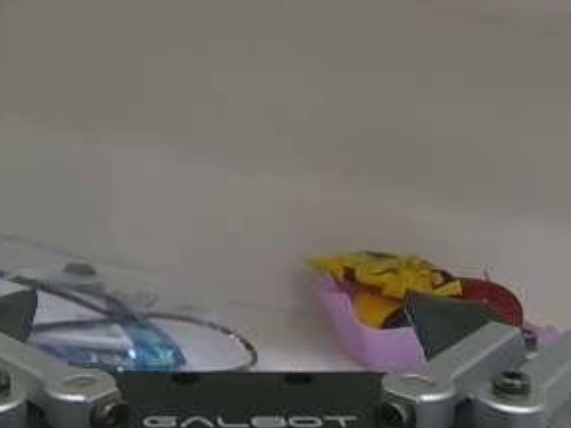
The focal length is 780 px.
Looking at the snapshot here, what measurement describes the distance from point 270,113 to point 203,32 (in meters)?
0.101

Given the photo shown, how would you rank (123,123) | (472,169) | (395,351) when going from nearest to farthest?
(395,351) → (123,123) → (472,169)

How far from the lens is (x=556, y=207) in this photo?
848 mm

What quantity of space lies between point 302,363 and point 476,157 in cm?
29.5

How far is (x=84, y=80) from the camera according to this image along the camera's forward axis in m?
0.681

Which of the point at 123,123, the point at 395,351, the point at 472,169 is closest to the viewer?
the point at 395,351

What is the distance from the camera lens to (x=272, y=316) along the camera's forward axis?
2.484 ft

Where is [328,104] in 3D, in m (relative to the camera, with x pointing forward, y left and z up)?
(0.752, -0.040, 0.107)

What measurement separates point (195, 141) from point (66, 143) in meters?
0.120

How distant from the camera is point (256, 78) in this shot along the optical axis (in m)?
0.726

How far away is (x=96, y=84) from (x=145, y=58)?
5.1 centimetres

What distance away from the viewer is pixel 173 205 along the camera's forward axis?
0.732 metres

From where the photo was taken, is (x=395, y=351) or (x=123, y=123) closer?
(x=395, y=351)

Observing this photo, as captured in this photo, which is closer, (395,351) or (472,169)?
(395,351)

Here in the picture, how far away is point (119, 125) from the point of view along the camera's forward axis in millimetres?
700

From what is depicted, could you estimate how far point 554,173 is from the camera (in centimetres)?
83.8

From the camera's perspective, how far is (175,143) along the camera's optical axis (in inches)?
28.29

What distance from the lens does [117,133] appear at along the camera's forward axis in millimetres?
701

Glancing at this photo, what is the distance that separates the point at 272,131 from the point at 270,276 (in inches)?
5.62

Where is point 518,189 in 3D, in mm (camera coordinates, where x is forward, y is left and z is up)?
(831, -235, 28)

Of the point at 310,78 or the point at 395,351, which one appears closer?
the point at 395,351

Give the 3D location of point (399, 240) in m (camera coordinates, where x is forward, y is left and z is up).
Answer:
(0.806, -0.111, -0.025)

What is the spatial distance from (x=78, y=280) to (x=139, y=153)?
6.21 inches
